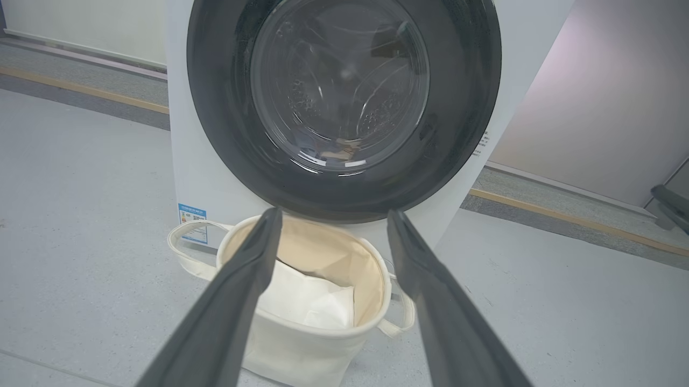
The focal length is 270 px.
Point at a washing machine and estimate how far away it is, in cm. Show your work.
Position in the image: (345, 98)
Endpoints: (171, 128), (504, 128)
Size in the image = 504 - 171 = 333 px
Real size: about 61.2 cm
Depth = focal length * real size / size in the image = 270 * 61.2 / 333 = 49.6 cm
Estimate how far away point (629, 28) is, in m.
1.064
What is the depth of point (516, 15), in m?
0.368
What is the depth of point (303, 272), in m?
0.620
